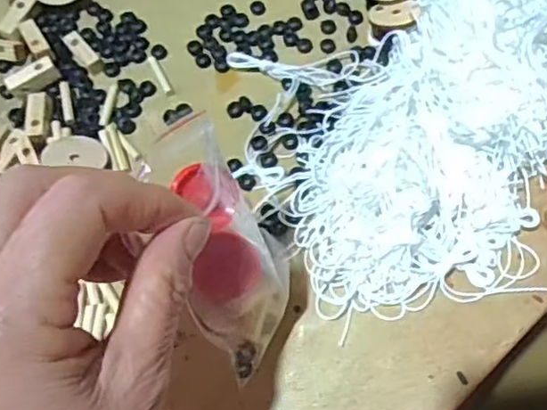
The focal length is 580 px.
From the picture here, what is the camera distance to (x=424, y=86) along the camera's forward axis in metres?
0.329

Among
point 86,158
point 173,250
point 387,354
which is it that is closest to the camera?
point 173,250

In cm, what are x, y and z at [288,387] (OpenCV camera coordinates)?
(0.8, 9.5, 29.5)

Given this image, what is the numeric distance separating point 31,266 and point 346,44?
269 millimetres

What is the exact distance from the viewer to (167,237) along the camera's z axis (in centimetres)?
20.5

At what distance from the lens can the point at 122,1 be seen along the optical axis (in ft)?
1.426

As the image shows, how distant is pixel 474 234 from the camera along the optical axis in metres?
0.303

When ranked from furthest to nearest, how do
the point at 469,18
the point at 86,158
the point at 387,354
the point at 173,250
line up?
the point at 86,158, the point at 469,18, the point at 387,354, the point at 173,250

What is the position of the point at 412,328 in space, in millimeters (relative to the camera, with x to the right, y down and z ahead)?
(73, 65, 296)

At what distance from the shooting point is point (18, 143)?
37.8cm

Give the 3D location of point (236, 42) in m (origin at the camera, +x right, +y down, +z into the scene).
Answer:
(-0.022, -0.104, 0.400)

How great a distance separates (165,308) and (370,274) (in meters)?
0.140

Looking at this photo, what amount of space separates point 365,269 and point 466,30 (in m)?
0.146

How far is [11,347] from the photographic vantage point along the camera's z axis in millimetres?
163

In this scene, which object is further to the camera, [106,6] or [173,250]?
[106,6]

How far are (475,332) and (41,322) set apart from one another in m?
0.209

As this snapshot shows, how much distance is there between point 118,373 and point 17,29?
305mm

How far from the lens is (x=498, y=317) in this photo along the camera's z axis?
28.8 centimetres

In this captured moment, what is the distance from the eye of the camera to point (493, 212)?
0.308m

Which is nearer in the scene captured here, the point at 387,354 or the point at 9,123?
the point at 387,354

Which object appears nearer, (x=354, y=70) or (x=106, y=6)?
(x=354, y=70)

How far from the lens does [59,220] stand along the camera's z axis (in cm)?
17.9

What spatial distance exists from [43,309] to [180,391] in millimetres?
158
